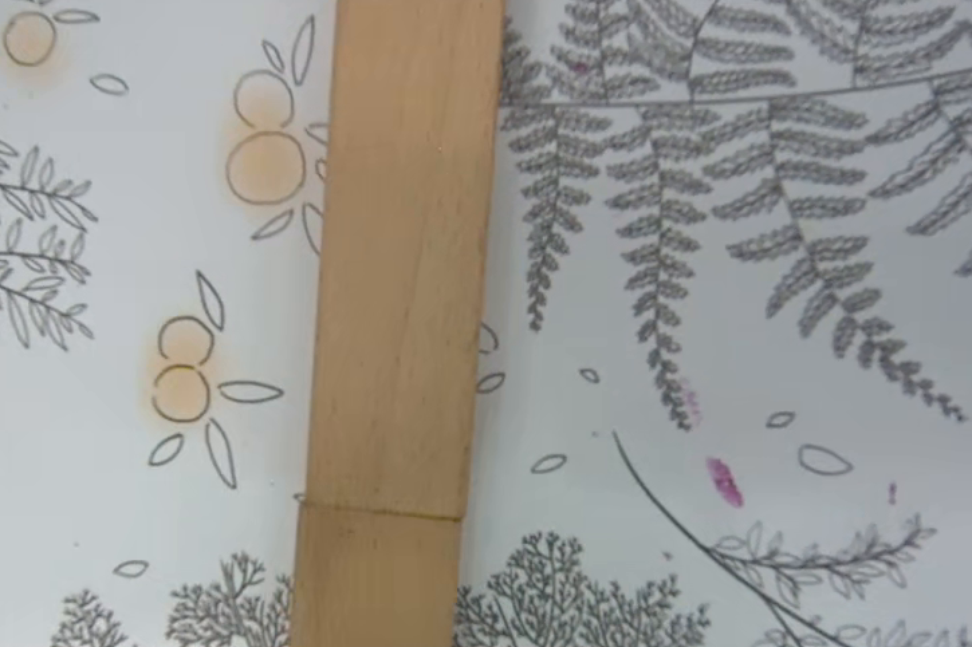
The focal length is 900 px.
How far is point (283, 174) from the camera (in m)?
0.15
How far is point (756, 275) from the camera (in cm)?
14.4
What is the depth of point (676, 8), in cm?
14.2
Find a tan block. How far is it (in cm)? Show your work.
Pixel: (416, 229)
Edge pixels: (327, 232), (484, 242)
Size in the image = sqrt((484 - 327)^2 + (242 - 232)^2) = 157 px
Physical size ≈ 2.3 cm
Depth = focal length * physical size / size in the image = 900 * 2.3 / 157 = 13.2 cm
